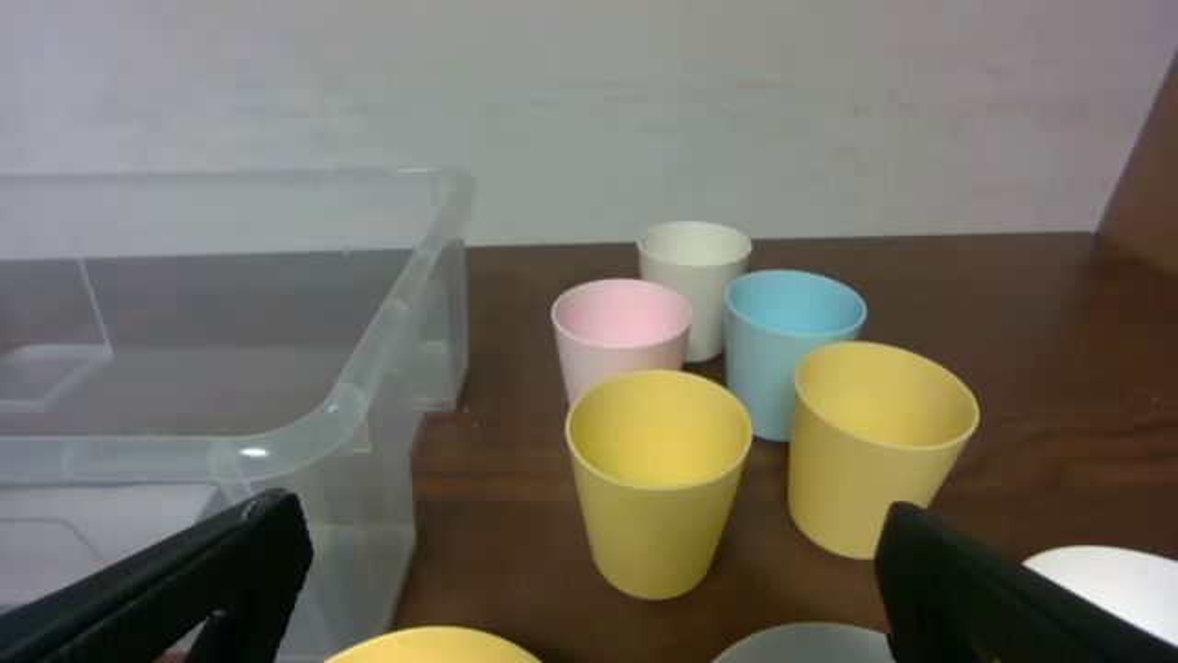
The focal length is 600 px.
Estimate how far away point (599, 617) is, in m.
0.26
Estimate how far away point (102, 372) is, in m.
0.42
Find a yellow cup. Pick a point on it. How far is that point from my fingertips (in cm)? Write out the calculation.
Where the fingertips would meet: pixel (582, 548), depth ≈ 9.5 cm
Yellow cup: pixel (656, 426), depth ≈ 28.3 cm
Ahead = object depth - fingertip depth = 28.3 - 9.5 = 18.8 cm
Right of the fingertips ≈ 3.4 cm
Down from the fingertips ≈ 1.1 cm
Straight-line distance = sqrt(ahead^2 + right^2 + down^2) = sqrt(18.8^2 + 3.4^2 + 1.1^2) = 19.1 cm
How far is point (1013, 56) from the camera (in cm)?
52.7
